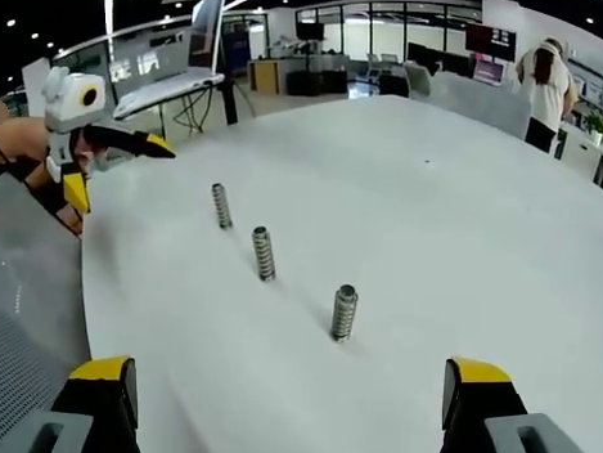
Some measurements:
Q: What's the z-distance of point <250, 323> from the camera?
A: Maybe 22 centimetres.
Q: What's the z-distance of point <208, 228> from the camera?
A: Maybe 33 centimetres.
Q: What's the z-distance of point <139, 247> from the camera?
A: Maybe 31 centimetres.
Q: What's the z-distance of point <370, 81> from the camera?
A: Maybe 453 centimetres.
Q: What's the z-distance of point <435, 346> from the camera?
A: Maybe 19 centimetres.
